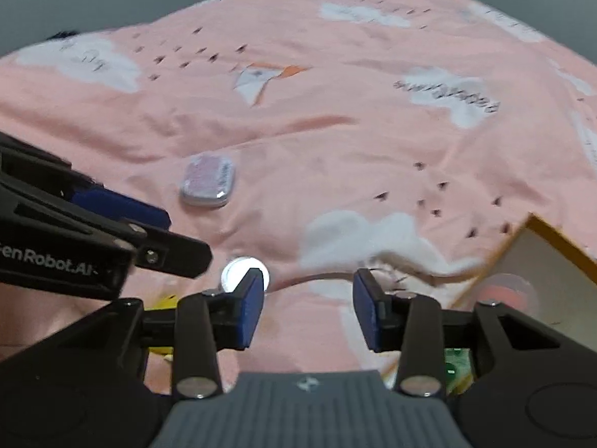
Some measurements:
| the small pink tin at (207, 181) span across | 5.0 centimetres. |
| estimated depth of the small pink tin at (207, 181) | 36.3 centimetres. |
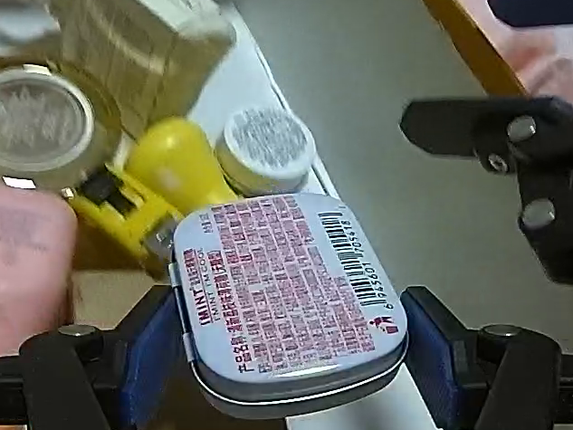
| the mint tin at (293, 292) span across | 4.4 centimetres. |
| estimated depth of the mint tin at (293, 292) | 13.6 centimetres. |
